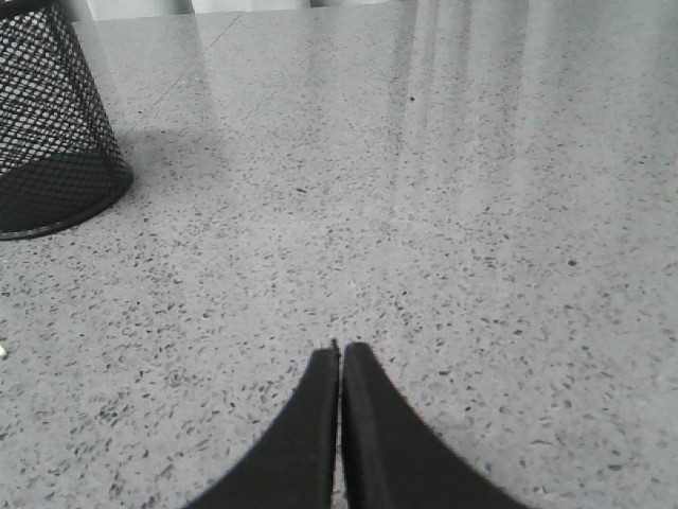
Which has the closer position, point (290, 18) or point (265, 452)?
point (265, 452)

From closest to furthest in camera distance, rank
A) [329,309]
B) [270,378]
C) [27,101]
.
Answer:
[270,378] < [329,309] < [27,101]

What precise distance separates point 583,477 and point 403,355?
6.0 cm

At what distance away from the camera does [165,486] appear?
0.469 ft

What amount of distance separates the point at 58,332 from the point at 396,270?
5.09 inches

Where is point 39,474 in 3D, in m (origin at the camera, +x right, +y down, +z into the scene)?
(-0.087, 0.066, 0.149)

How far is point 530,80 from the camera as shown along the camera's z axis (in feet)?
1.138

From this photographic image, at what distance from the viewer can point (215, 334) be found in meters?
0.187

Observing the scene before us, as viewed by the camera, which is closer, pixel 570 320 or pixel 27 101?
pixel 570 320

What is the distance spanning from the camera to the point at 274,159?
0.952 ft

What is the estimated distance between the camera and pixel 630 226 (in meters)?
0.215

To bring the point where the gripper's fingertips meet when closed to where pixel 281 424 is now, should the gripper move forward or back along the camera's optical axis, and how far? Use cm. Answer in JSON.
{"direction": "back", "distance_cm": 3.6}

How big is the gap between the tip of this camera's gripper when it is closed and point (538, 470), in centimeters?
6.1

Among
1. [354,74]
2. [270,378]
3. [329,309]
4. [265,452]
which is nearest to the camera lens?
[265,452]

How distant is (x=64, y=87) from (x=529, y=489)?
249 mm

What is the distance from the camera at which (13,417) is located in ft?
0.543

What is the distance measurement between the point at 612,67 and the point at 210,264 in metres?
0.299

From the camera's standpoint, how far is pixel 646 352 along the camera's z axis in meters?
0.165

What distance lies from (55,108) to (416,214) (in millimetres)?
170

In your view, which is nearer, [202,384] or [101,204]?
[202,384]

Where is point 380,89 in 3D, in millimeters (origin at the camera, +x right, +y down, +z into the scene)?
(26, -106, 358)

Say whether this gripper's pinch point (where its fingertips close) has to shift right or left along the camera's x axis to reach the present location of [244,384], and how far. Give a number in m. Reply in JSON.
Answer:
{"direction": "left", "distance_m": 0.033}

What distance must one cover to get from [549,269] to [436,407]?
7.7 cm

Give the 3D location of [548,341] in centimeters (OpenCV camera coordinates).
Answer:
(6.7, 3.2, 17.1)

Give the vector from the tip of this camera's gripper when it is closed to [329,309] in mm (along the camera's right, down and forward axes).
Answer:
(-6, -8, 74)

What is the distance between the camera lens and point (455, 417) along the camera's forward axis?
152 millimetres

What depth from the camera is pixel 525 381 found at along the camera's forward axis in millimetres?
160
